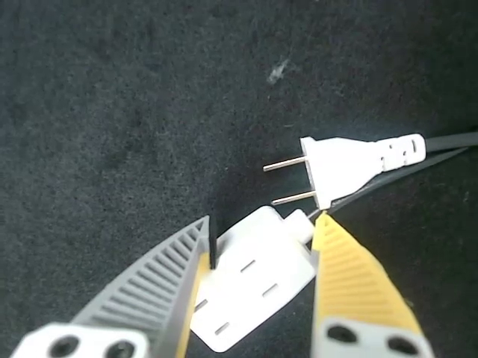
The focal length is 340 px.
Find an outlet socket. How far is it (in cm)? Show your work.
Position in the image: (255, 279)
Endpoints: (220, 236), (278, 310)
Size in pixels = sqrt((278 - 220)^2 + (310 - 236)^2) = 94 px
True size: about 3.3 cm
Distance from the camera = focal length * true size / size in pixels = 340 * 3.3 / 94 = 11.9 cm
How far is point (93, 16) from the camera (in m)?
0.114
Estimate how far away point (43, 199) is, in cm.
13.3
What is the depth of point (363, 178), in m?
0.113
